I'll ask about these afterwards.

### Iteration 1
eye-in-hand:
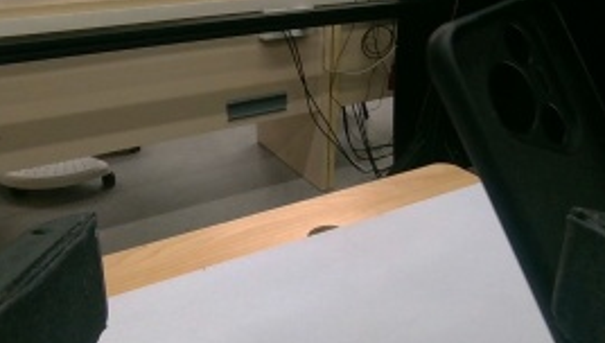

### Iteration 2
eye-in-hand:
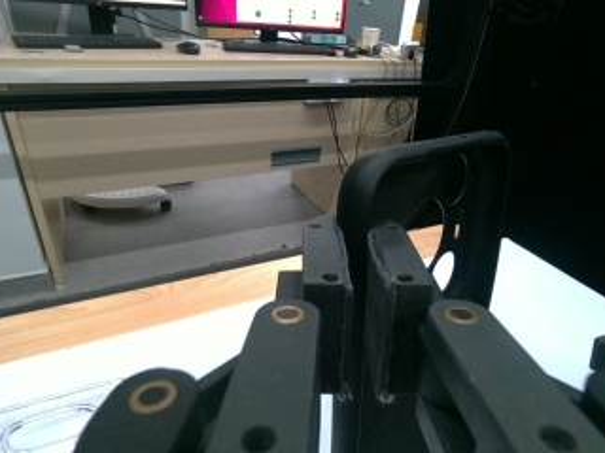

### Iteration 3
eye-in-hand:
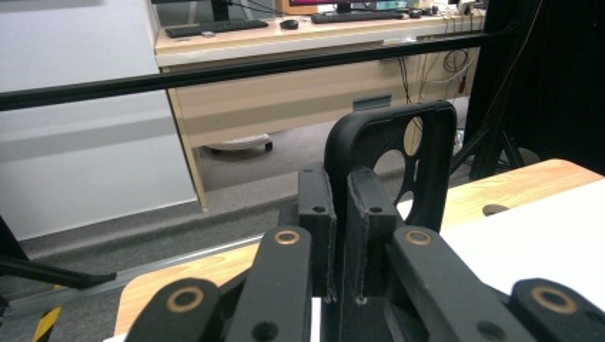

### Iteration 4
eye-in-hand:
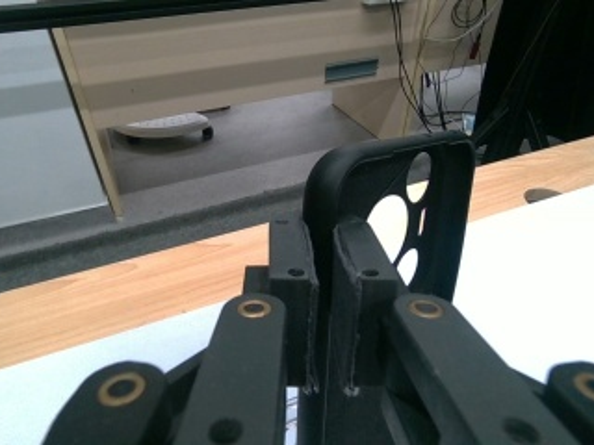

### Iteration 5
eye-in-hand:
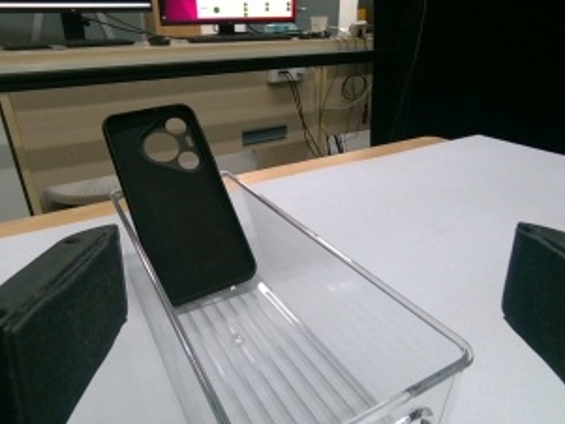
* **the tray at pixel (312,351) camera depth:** 260 millimeters
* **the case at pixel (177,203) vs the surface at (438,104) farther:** the surface at (438,104)
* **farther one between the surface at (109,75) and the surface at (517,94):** the surface at (517,94)
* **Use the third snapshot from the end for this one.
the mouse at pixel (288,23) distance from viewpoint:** 1317 millimeters
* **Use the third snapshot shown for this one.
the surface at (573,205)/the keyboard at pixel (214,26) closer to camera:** the surface at (573,205)
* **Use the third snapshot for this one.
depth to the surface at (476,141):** 1469 millimeters
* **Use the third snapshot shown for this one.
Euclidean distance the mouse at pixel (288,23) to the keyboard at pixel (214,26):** 334 millimeters
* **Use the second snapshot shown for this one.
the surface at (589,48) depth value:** 1184 millimeters
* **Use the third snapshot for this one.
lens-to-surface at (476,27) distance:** 1489 millimeters
